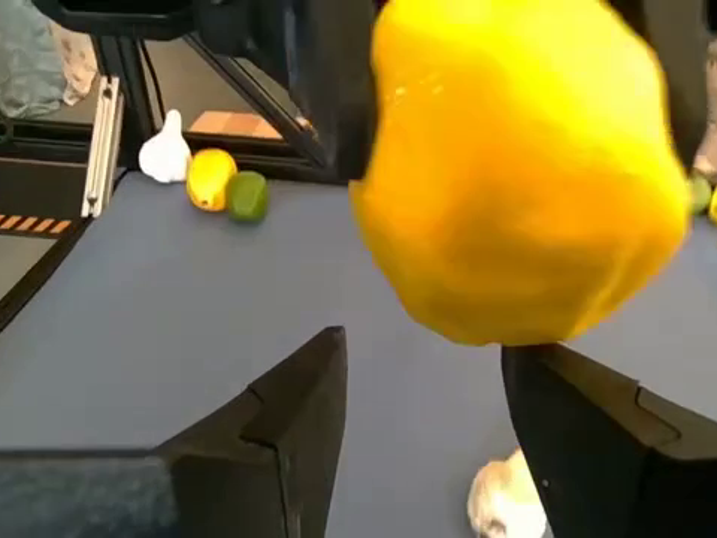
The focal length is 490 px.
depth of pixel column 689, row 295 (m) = 0.445
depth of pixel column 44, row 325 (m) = 0.389
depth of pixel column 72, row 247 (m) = 0.466
